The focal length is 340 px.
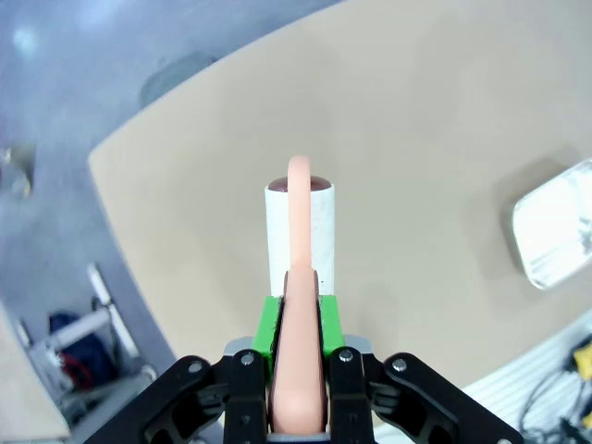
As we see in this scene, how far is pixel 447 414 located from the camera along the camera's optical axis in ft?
0.253

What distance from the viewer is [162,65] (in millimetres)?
1329

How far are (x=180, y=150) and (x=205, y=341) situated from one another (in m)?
0.285

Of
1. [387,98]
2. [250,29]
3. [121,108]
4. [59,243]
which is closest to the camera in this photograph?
[387,98]

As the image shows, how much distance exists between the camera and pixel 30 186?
60.44 inches

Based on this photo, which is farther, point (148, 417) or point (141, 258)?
point (141, 258)

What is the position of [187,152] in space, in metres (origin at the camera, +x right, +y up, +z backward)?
(-0.153, 0.106, -0.452)

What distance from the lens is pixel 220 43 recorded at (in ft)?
4.225

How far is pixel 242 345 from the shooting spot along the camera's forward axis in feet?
0.389

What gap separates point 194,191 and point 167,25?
1.311 m

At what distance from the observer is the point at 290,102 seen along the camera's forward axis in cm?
42.7

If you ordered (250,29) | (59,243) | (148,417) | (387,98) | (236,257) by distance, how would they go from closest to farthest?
(148,417), (387,98), (236,257), (250,29), (59,243)

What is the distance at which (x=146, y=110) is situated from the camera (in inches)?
17.97

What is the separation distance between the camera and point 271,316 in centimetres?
13.3

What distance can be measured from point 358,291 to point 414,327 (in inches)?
3.85

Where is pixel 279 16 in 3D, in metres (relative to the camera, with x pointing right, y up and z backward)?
(-0.067, 0.901, -1.243)

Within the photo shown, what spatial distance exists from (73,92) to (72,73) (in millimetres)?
118

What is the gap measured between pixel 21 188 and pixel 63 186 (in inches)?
16.46

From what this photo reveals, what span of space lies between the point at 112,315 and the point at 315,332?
172.3 centimetres

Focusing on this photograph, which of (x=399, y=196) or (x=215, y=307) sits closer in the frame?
(x=399, y=196)

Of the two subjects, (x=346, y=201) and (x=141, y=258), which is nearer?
(x=346, y=201)

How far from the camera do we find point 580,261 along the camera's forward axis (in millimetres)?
341

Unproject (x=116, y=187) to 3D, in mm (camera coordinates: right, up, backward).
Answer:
(-280, 62, -473)
